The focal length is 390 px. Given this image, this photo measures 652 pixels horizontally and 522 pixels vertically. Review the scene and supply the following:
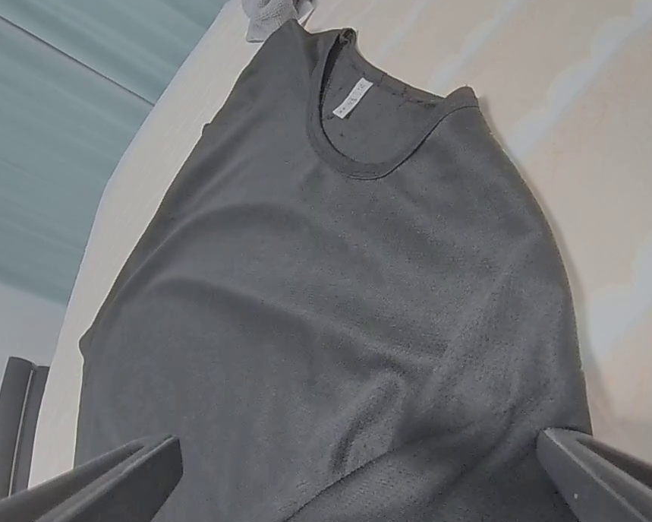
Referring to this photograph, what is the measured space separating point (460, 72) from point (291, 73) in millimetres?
186

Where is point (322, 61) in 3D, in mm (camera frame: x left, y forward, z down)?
(4, 296, -160)

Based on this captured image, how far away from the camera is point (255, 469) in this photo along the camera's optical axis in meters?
0.181

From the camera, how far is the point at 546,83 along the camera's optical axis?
0.472ft

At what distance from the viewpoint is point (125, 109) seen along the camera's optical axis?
5.272 ft

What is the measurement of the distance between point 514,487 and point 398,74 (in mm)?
225

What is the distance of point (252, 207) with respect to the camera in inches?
11.56

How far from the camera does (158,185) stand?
0.632 meters

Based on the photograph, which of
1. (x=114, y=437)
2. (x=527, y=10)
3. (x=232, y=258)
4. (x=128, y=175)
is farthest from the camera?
(x=128, y=175)

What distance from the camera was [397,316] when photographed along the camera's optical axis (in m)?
0.155

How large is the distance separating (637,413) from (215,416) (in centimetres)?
21.2

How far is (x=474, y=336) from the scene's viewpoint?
4.96 inches

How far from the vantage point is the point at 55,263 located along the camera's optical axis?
2183 mm

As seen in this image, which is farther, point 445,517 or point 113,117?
point 113,117

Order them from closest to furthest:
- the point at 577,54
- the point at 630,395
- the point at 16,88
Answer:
the point at 630,395 → the point at 577,54 → the point at 16,88

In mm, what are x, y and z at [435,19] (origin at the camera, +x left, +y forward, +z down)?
(-69, 222, -155)

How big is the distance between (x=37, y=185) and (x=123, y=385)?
1973 millimetres

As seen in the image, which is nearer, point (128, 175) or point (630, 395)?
point (630, 395)

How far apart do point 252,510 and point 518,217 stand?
0.175 m

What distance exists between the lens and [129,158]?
1.196 m

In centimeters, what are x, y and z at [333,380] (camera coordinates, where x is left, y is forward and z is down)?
(-0.3, 16.8, 5.2)

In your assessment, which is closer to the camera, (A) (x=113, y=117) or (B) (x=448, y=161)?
(B) (x=448, y=161)

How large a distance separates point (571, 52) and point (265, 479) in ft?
0.779
